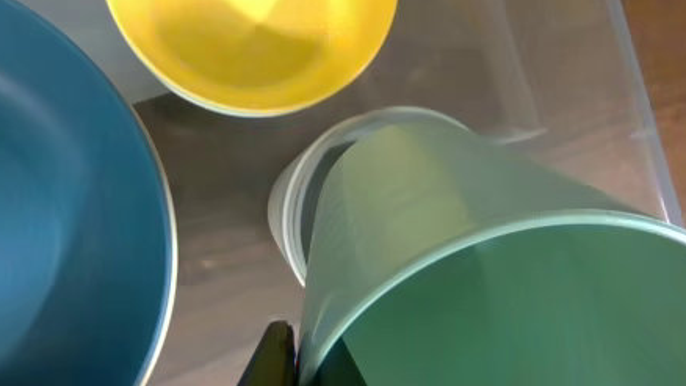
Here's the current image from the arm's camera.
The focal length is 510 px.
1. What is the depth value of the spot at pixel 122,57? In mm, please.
243 millimetres.
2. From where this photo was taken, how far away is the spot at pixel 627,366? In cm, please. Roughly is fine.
12 centimetres.
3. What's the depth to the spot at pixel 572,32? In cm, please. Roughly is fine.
33 centimetres.
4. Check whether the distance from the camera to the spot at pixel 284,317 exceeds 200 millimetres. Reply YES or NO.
YES.
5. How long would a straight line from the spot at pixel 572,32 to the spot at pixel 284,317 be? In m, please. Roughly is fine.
0.26 metres.
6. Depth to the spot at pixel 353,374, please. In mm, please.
74 millimetres.
